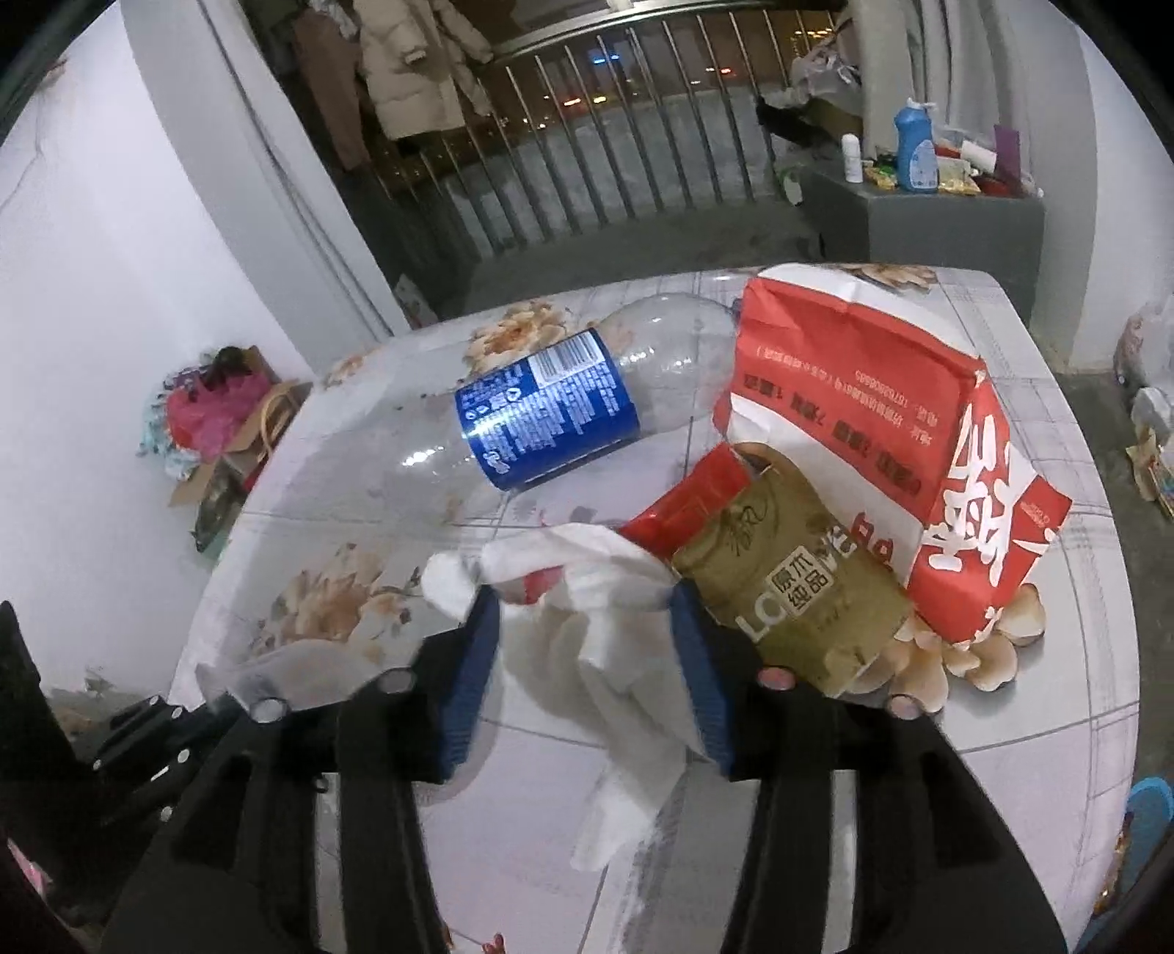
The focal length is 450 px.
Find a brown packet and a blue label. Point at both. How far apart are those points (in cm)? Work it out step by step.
Brown packet: at (772, 564), depth ≈ 13.3 cm
Blue label: at (560, 405), depth ≈ 20.5 cm
Gap in the image plane ≈ 9.4 cm
Depth gap = 20.5 − 13.3 = 7.2 cm
Straight-line distance = √(gap in the image plane² + depth gap²) = √(9.4² + 7.2²) = 11.8 cm
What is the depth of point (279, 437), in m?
1.024
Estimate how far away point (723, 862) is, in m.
0.106
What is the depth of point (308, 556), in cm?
29.0
